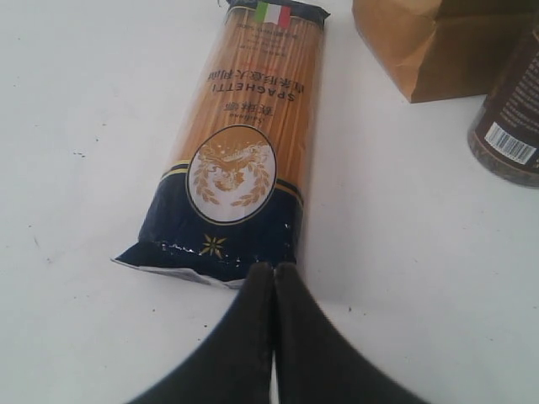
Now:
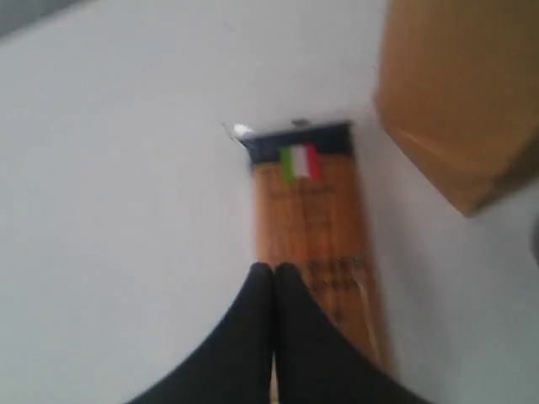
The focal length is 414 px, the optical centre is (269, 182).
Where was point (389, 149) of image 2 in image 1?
[357, 46]
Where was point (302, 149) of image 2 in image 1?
[278, 7]
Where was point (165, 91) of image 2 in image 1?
out of view
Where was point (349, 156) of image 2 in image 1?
[319, 28]
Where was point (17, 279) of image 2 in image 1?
out of view
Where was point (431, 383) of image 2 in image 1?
[336, 203]
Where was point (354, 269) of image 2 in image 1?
[293, 89]
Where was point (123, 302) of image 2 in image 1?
[56, 76]
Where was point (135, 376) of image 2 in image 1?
[37, 127]
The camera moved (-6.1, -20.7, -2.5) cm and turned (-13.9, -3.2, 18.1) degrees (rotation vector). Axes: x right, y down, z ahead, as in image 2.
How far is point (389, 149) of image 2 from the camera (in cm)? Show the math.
In image 1: (357, 46)
Lens distortion: small
Corrected for the turn = (357, 46) rotated by (13.9, 3.2, -18.1) degrees = (323, -107)
Shift in y = -107 − 149 = -256 px
Pixels from centre = -107 − 182 = -289 px
Depth = (focal length × move down − pixels from centre × move ahead) ÷ shift = (414 × (-20.7) − (-289) × (-2.5)) ÷ (-256) = (-8569.8 − 722.5) ÷ (-256) = -9292.3 ÷ (-256) = 36.3 cm
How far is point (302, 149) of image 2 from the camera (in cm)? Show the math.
In image 1: (278, 7)
Lens distortion: small
Corrected for the turn = (278, 7) rotated by (13.9, 3.2, -18.1) degrees = (224, -123)
Shift in y = -123 − 149 = -272 px
Pixels from centre = -123 − 182 = -305 px
Depth = (focal length × move down − pixels from centre × move ahead) ÷ shift = (414 × (-20.7) − (-305) × (-2.5)) ÷ (-272) = (-8569.8 − 762.5) ÷ (-272) = -9332.3 ÷ (-272) = 34.3 cm
